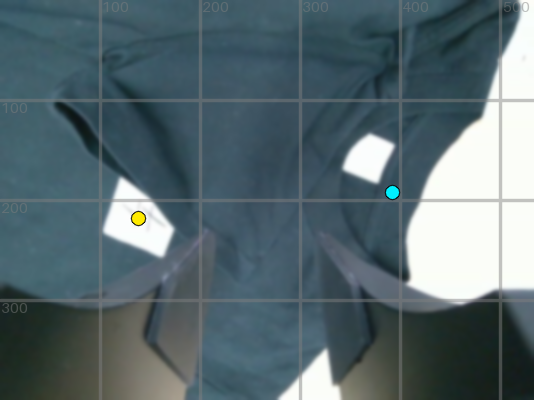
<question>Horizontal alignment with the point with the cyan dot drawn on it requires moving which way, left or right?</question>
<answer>right</answer>
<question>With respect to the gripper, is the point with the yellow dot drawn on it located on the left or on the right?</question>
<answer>left</answer>
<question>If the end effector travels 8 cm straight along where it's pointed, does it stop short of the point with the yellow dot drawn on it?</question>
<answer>no</answer>
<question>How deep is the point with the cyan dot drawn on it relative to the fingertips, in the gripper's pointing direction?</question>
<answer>7.3 cm</answer>
